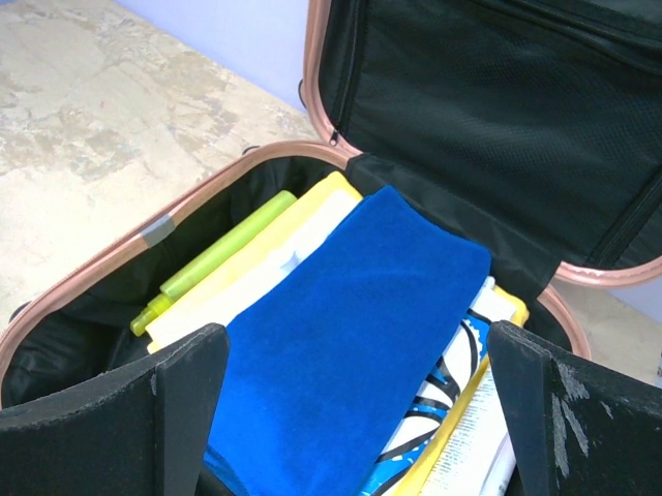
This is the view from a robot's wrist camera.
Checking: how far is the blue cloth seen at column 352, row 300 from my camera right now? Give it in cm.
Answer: about 40.1 cm
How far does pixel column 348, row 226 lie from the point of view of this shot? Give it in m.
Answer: about 0.443 m
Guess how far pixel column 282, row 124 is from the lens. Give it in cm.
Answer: about 70.0 cm
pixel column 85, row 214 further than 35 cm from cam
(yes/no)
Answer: yes
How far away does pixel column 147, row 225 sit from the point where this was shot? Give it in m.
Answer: about 0.425 m
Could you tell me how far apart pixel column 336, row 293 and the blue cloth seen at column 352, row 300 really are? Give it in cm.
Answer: about 1.5 cm
